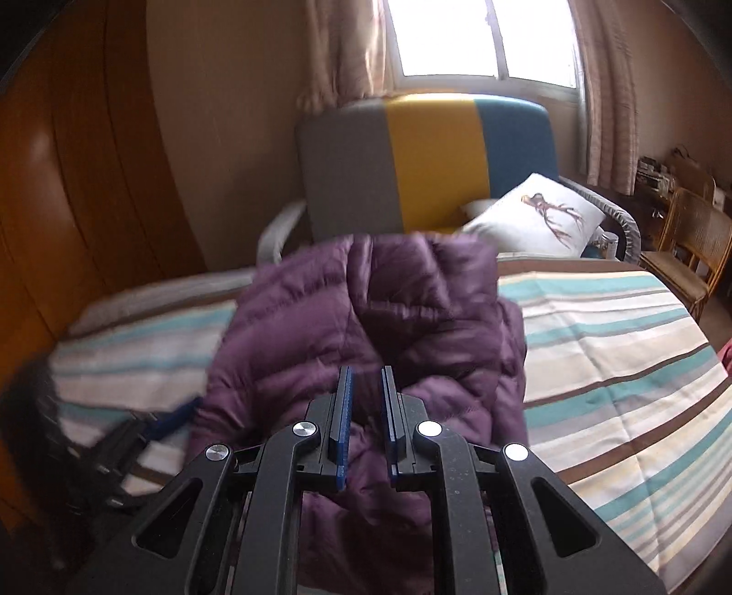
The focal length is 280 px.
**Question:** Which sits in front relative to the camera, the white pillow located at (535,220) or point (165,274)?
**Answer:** The white pillow located at (535,220).

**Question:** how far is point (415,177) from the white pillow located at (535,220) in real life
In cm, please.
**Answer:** 51.4 centimetres.

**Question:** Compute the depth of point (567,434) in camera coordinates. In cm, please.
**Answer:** 19.3 centimetres.

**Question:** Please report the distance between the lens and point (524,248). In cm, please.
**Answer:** 61.2 centimetres.

